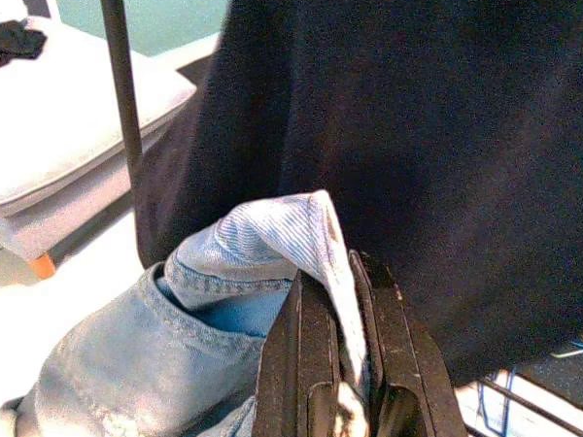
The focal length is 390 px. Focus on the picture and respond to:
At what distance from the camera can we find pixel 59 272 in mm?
879

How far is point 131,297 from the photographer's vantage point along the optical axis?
15.6 cm

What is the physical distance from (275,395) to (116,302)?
13.5 centimetres

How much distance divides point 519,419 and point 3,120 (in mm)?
1138

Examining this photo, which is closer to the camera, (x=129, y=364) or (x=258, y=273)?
(x=258, y=273)

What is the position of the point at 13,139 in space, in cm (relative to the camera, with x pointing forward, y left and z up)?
(67.3, 48.3, 13.8)

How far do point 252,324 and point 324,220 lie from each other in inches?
2.67

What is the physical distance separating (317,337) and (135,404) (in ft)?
0.441

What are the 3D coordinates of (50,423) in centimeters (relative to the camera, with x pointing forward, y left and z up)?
(21.2, 13.1, -11.1)

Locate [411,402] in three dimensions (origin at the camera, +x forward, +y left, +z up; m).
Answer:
(0.063, -0.020, -0.030)

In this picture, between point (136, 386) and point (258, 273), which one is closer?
point (258, 273)

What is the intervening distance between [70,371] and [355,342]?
0.191 meters

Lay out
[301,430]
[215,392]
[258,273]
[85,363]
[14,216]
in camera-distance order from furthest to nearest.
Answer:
[14,216] > [85,363] > [215,392] > [258,273] > [301,430]

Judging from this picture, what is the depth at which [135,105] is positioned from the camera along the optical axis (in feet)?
1.254

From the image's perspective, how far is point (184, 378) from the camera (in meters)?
0.146

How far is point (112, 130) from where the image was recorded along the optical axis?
750mm

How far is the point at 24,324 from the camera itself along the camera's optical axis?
790 mm

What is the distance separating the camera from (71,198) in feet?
2.441

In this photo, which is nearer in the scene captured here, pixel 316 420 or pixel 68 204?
pixel 316 420

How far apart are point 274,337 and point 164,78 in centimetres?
94.3

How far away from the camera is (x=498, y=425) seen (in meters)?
0.754

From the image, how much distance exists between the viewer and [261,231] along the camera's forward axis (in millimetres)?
83

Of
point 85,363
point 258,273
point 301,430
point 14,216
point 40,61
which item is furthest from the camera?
point 40,61
